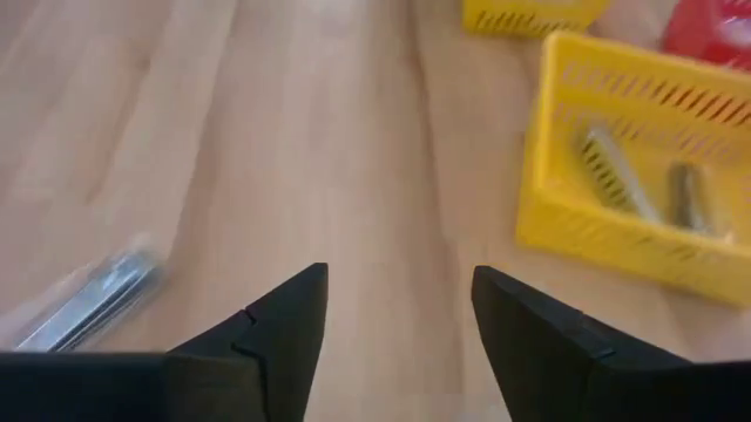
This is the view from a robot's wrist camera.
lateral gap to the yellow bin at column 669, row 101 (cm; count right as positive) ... +15.5
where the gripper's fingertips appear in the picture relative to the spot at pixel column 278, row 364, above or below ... above
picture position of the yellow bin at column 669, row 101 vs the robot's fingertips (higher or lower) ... higher
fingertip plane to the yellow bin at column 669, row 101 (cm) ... 12.3
